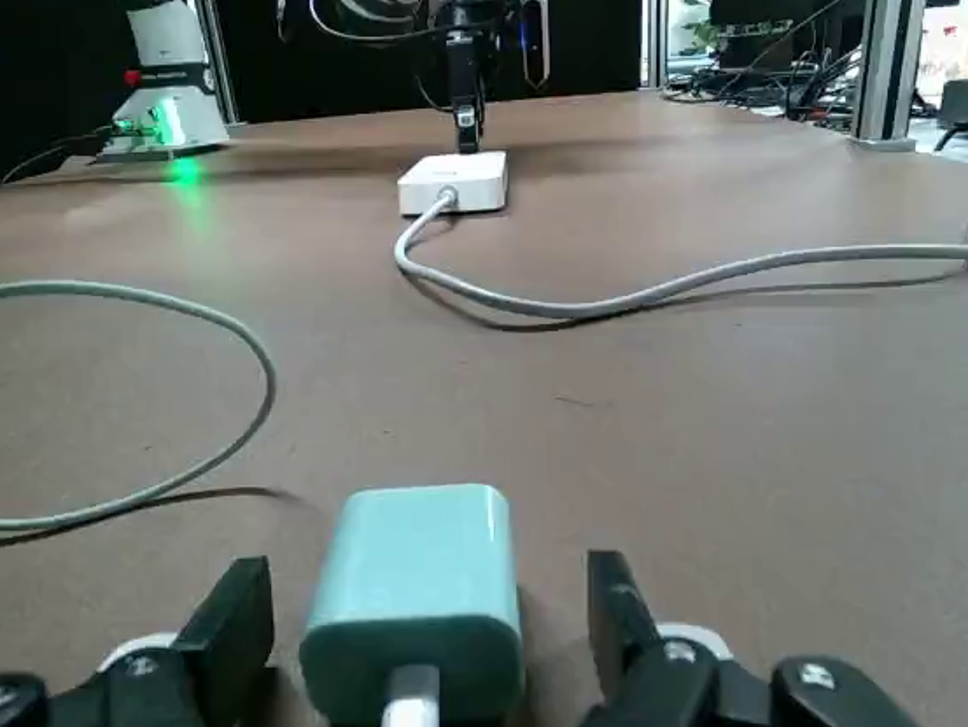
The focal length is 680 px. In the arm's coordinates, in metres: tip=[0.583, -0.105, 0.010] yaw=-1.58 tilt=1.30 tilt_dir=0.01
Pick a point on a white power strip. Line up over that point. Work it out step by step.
White power strip: at (476, 177)
Where the gripper would land: (432, 571)
Gap right in the picture: about 0.014 m
Gap up in the picture: about 0.434 m
Picture right, in the arm's axes = (cos(yaw), sin(yaw)) = (cos(-1.58), sin(-1.58)) = (-0.009, -1.000)
Picture up, in the arm's axes = (-sin(yaw), cos(yaw)) = (1.000, -0.009)
Move = gap right * picture right + gap up * picture up = 0.014 * (-0.009, -1.000) + 0.434 * (1.000, -0.009) = (0.434, -0.018) m
Goal = tip + move = (0.583, -0.105) + (0.434, -0.018) = (1.017, -0.123) m
Distance to move = sqrt(0.434^2 + (-0.018)^2) = 0.434 m
Lined up before the move (within 0.02 m)? 0.434 >= 0.02, so no
